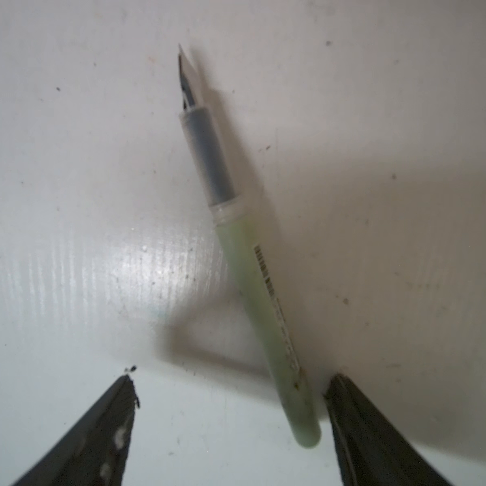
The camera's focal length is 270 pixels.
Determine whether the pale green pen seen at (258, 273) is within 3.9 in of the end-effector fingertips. Yes.
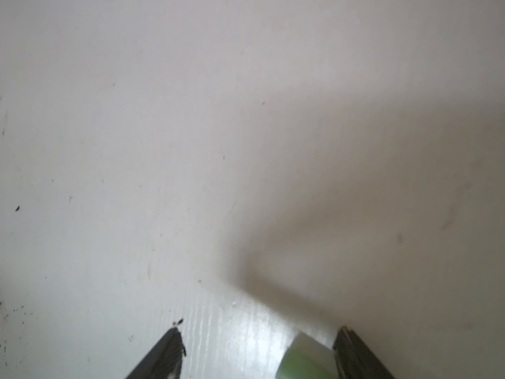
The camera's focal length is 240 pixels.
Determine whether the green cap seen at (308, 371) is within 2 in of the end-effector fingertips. Yes.
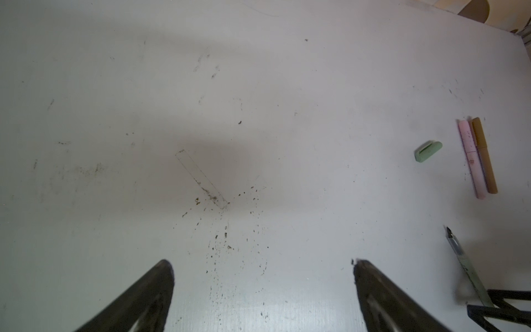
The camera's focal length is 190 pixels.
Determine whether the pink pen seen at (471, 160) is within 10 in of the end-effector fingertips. No.
